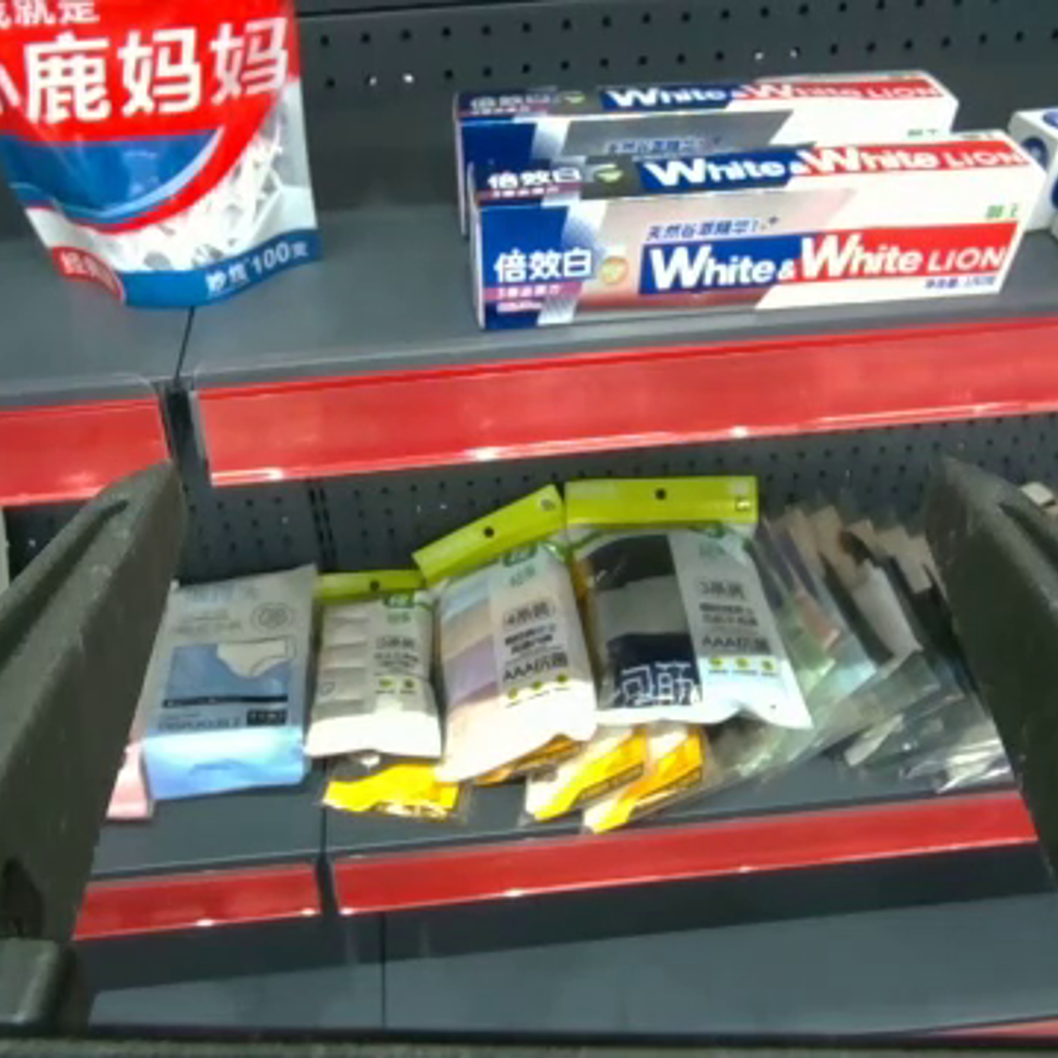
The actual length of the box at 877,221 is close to 9 inches.
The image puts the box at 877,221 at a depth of 15 inches.
